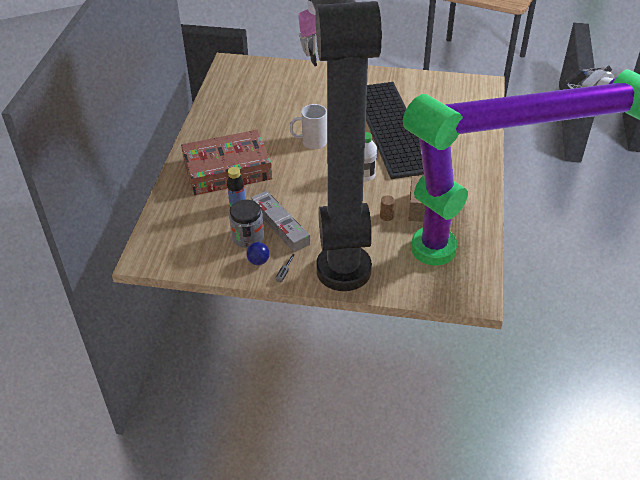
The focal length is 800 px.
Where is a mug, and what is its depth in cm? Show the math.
Location: (312, 126)
Opposite edges: (308, 105), (308, 147)
Size in the image = 147 − 105 = 42 px
Real size ≈ 11.8 cm
Depth = focal length × real size ÷ size in the image = 800 × 11.8 ÷ 42 = 224.8 cm
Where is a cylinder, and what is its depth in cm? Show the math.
Location: (387, 208)
Opposite edges: (386, 220), (388, 195)
Size in the image = √((388 − 386)² + (220 − 195)²) = 25 px
Real size ≈ 6.5 cm
Depth = focal length × real size ÷ size in the image = 800 × 6.5 ÷ 25 = 208.0 cm
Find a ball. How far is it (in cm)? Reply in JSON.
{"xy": [258, 253], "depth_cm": 191.3}
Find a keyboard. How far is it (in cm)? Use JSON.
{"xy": [392, 132], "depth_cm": 229.2}
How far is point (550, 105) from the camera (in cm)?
168.3
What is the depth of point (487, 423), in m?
2.490
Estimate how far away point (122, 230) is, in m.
2.284
